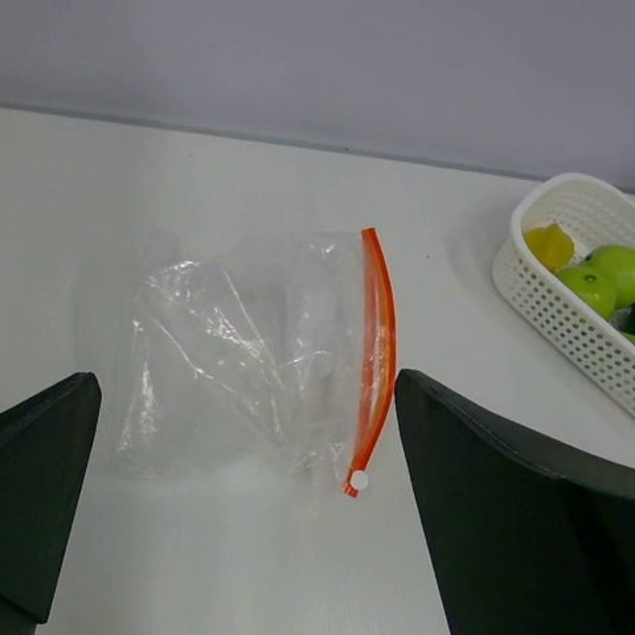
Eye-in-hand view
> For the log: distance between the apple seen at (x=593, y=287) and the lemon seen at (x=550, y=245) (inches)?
3.5 inches.
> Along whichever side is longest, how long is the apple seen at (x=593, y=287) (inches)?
2.6 inches.
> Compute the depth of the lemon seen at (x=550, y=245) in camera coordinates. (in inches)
25.5 inches.
